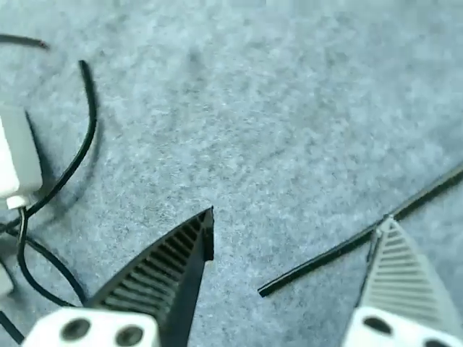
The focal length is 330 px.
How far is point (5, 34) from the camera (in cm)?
17.6
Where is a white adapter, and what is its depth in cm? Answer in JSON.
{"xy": [19, 164], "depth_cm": 17.3}
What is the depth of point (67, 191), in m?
0.195
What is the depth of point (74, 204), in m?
0.196
